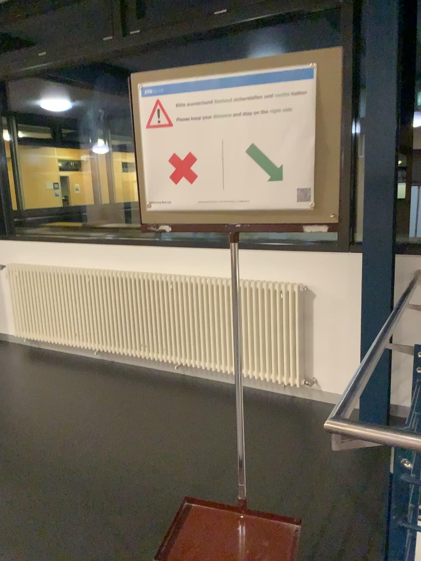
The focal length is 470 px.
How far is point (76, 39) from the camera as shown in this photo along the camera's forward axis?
385 centimetres

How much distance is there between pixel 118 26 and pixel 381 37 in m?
2.00

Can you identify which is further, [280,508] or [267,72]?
[280,508]

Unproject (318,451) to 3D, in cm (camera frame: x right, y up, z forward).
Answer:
(62, -101, 266)

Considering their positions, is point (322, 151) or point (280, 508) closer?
point (322, 151)

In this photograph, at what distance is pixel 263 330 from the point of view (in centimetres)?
338

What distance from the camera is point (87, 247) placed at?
4168mm

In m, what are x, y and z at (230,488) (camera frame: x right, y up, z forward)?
(0.11, -1.10, 2.40)

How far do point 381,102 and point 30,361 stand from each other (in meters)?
3.53

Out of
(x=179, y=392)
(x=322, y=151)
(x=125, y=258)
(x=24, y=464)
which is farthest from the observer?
(x=125, y=258)

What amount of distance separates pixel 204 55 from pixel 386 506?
3.03 m

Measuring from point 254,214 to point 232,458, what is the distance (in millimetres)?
1950

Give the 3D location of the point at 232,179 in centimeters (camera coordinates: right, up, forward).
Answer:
(5, 22, 109)

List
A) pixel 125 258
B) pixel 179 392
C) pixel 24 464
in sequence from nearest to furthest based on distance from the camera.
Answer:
pixel 24 464
pixel 179 392
pixel 125 258

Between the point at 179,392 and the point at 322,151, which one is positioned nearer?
the point at 322,151

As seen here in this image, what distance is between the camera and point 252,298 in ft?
11.0

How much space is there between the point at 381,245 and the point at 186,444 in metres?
1.63

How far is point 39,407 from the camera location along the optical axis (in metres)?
3.33

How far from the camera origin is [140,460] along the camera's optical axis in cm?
265

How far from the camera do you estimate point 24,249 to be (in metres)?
4.53

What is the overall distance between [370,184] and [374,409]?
1401mm

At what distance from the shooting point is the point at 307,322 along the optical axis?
3285 mm

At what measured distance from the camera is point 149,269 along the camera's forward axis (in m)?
3.78
